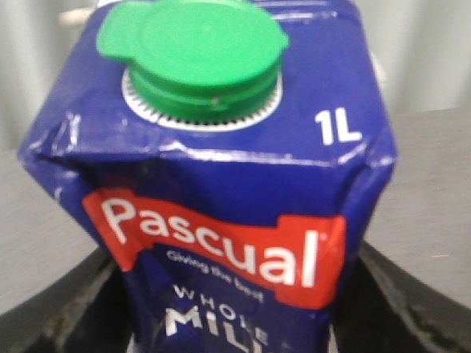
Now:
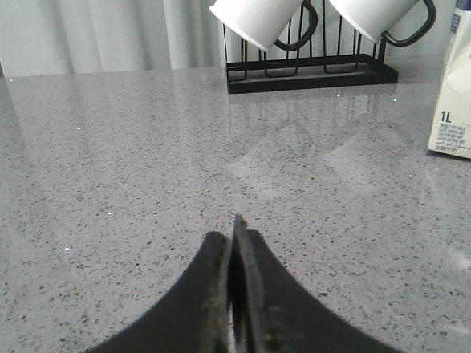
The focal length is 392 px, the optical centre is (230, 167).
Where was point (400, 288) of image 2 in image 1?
out of view
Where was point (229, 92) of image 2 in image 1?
hidden
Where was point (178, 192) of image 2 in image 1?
out of view
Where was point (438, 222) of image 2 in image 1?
out of view
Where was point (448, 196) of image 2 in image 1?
out of view
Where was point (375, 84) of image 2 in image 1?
hidden
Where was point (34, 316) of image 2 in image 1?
out of view
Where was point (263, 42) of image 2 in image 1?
hidden
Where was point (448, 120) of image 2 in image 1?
out of view
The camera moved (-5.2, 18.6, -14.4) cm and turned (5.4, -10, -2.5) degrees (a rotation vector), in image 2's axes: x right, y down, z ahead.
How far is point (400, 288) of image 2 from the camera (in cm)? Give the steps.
In image 1: out of view, so can't triangulate
Estimated depth: about 20.0 cm
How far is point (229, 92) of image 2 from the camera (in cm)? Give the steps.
In image 1: hidden, so can't triangulate
Estimated depth: about 53.2 cm
